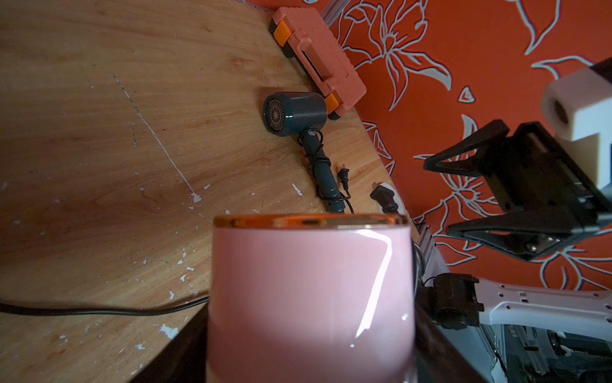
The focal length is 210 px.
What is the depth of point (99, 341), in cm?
18.7
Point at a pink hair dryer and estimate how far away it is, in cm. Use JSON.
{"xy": [294, 270], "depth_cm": 5.8}
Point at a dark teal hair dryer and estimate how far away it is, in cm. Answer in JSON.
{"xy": [294, 110], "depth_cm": 37.5}
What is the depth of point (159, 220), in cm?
24.7
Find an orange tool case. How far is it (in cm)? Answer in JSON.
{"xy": [300, 31], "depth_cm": 50.7}
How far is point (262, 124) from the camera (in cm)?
40.2
